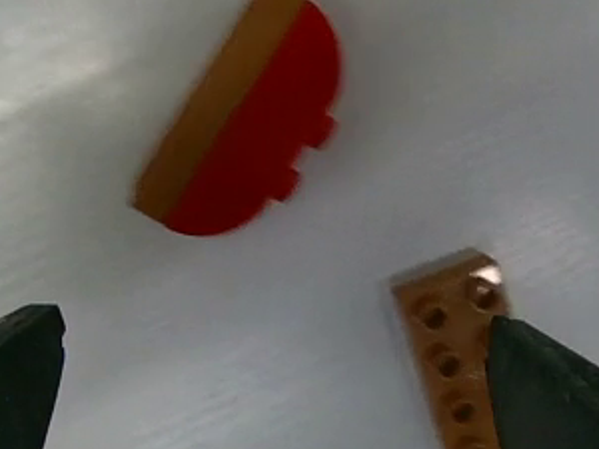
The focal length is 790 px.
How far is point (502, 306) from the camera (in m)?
0.234
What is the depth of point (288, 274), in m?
0.227
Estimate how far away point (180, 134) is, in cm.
18.5
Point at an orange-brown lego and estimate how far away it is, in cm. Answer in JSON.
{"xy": [450, 300], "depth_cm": 22.9}
